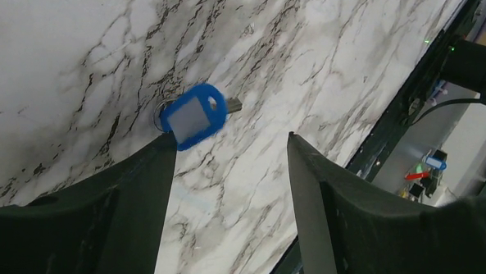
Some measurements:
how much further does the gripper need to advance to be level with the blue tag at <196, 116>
1.1 centimetres
